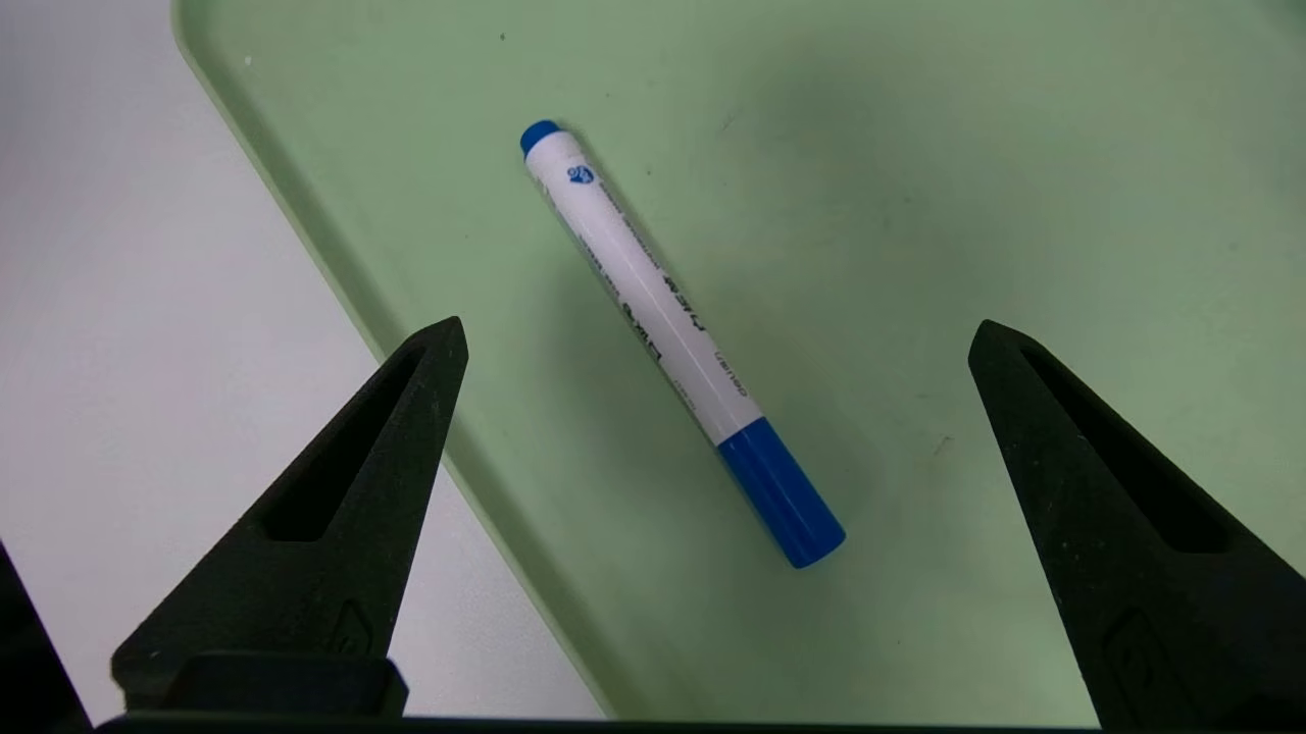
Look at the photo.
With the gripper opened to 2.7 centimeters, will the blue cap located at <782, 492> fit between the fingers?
yes
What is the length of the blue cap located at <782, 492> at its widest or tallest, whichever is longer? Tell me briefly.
Roughly 3.8 centimeters.
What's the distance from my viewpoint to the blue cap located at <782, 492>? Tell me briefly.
That's 17.0 centimeters.
